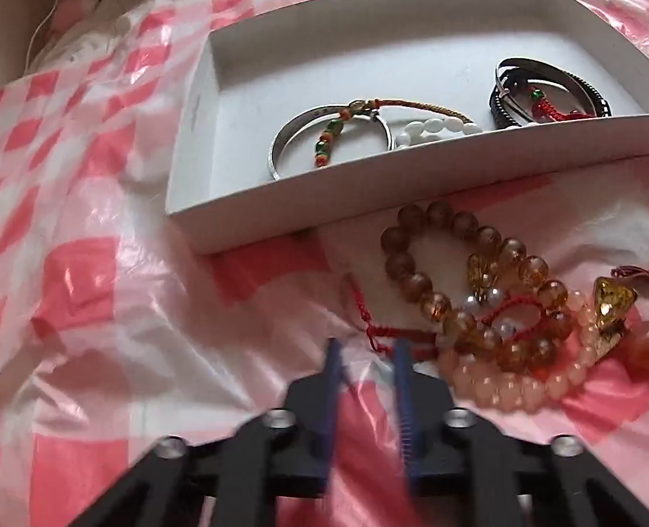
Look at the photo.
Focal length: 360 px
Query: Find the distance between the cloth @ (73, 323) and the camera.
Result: 14.0 cm
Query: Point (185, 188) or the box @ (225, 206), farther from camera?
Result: point (185, 188)
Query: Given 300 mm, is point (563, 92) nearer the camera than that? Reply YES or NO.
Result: YES
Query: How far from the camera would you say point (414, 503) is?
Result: 8.1 cm
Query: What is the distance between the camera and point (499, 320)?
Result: 11.7 cm
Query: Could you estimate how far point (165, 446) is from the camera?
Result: 7.1 cm
